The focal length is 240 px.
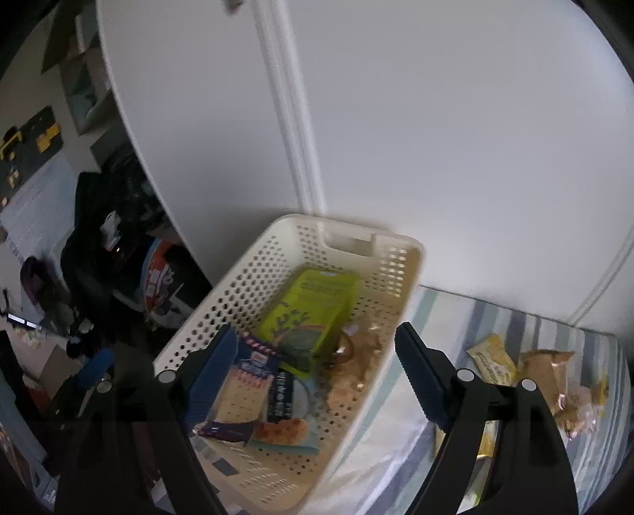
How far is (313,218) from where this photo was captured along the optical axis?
0.976ft

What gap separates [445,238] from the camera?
9.80 inches

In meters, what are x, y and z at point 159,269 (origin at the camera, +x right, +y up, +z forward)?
(-0.644, -0.043, 0.857)

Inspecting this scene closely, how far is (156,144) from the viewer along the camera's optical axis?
0.36 m

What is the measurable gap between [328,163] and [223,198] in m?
0.21

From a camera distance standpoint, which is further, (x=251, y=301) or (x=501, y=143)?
(x=251, y=301)

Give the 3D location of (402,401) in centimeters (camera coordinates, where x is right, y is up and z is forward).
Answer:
(9.5, -15.4, 22.0)

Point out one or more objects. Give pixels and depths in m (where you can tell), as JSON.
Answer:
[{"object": "white perforated basket", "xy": [254, 285], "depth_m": 0.288}, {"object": "yellow packet", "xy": [491, 361], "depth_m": 0.213}, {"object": "blue cracker pack", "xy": [246, 388], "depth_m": 0.202}, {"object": "brown packet", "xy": [547, 369]}, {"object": "green packet", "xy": [313, 305], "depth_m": 0.280}, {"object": "brown waffle snack", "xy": [353, 369], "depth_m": 0.202}]

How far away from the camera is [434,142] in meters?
0.18

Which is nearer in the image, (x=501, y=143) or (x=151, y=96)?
(x=501, y=143)

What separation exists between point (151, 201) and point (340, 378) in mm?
863

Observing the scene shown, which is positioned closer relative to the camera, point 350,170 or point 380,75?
point 380,75

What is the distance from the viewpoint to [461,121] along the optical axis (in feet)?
0.51

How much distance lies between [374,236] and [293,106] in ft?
0.54

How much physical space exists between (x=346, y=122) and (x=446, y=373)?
0.736 ft

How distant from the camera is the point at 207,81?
22.6 centimetres

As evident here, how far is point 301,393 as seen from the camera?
0.22 metres

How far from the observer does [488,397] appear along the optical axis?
54 millimetres
